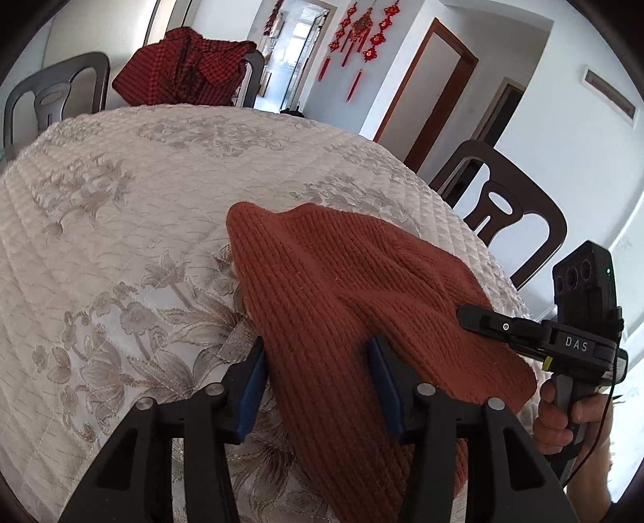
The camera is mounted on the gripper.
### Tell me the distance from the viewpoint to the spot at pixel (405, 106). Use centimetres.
203.4 cm

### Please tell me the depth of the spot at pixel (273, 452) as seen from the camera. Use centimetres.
9.4 cm

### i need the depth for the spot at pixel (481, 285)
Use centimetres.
26.9 cm

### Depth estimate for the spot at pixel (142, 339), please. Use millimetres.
105 mm

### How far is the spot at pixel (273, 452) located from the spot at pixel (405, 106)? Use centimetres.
285.9 cm

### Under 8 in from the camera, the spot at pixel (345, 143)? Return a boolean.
False

